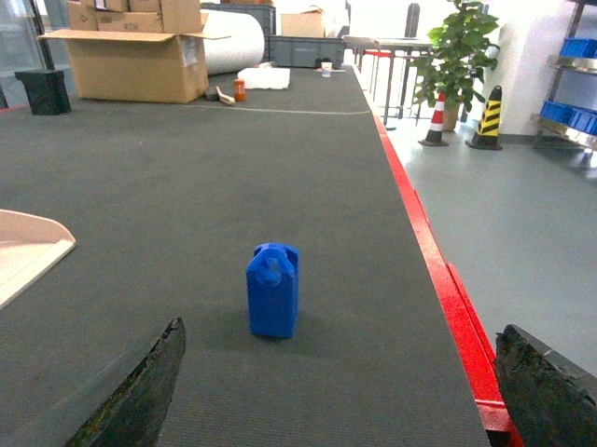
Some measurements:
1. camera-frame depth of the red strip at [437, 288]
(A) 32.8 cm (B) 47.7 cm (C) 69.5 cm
(B) 47.7 cm
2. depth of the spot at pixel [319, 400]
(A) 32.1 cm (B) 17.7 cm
(A) 32.1 cm
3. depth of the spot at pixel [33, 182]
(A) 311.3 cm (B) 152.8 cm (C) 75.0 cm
(C) 75.0 cm
